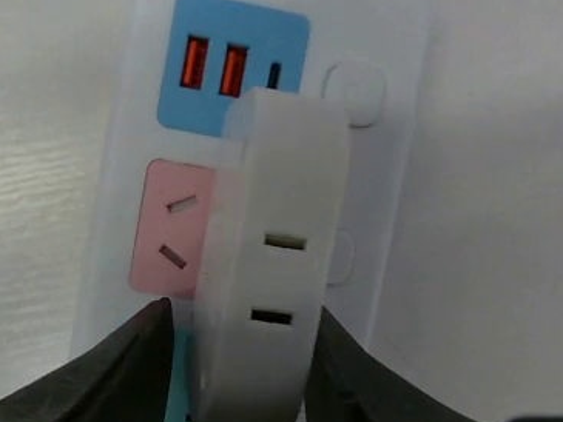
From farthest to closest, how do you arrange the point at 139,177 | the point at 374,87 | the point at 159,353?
the point at 374,87 → the point at 139,177 → the point at 159,353

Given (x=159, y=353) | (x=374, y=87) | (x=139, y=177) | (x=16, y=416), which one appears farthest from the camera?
(x=374, y=87)

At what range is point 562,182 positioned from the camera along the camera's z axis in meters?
0.201

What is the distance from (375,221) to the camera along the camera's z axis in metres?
0.190

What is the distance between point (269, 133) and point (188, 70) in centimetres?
5.7

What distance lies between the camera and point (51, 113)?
173mm

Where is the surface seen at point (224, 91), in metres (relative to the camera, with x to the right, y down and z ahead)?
(-0.015, -0.031, 0.159)

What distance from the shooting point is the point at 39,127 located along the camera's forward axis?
17.2 cm

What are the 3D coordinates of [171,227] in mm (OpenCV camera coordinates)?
(-29, 4, 160)

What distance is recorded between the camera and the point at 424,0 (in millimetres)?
188

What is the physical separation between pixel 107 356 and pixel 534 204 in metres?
0.150

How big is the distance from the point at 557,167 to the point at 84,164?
14.9cm

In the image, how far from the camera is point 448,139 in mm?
194

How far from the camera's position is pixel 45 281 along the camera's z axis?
0.571ft

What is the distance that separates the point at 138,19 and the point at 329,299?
0.098m

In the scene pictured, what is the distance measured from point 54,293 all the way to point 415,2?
5.41 inches

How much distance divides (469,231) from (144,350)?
12.2 cm

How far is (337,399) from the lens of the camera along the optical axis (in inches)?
3.55

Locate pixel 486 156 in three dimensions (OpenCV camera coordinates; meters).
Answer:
(0.065, -0.017, 0.196)

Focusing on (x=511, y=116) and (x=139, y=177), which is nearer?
(x=139, y=177)

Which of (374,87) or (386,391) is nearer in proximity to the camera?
(386,391)

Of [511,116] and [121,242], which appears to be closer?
[121,242]

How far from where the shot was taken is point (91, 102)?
0.573ft
